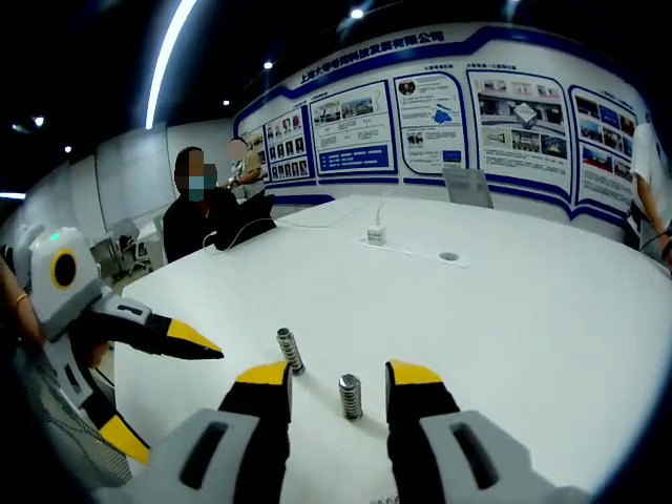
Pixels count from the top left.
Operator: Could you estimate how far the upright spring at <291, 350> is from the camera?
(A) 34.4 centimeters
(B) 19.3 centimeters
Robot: B
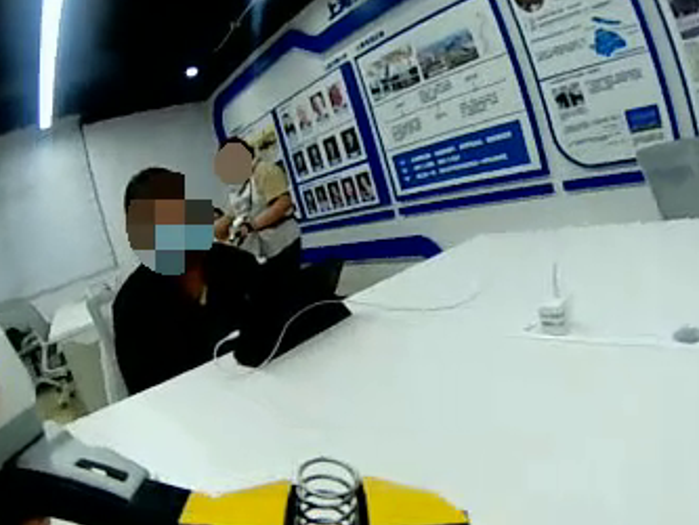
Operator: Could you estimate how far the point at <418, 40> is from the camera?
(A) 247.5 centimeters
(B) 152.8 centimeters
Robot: A
